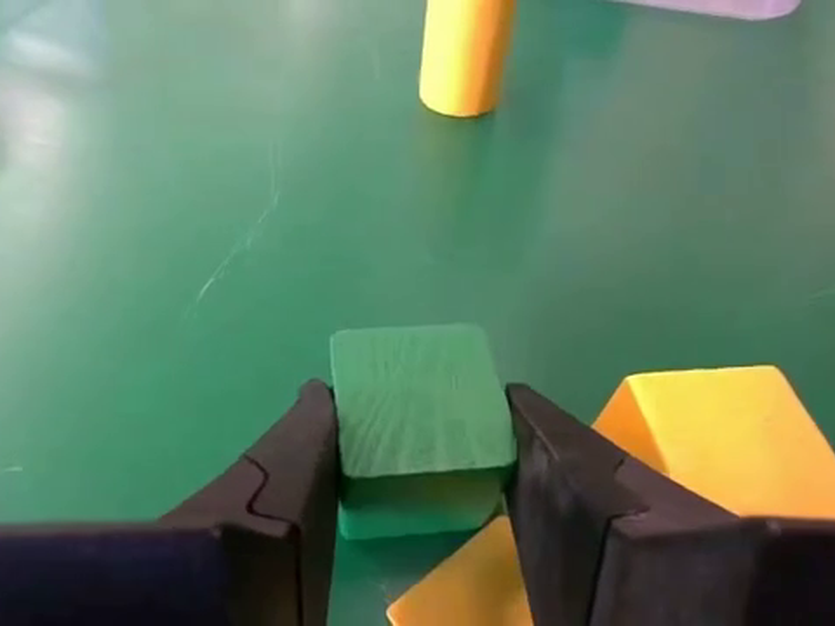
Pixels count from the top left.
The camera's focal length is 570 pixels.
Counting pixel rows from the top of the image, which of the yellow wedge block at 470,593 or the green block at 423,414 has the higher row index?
the yellow wedge block
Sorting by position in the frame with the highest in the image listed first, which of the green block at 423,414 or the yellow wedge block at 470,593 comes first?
the green block
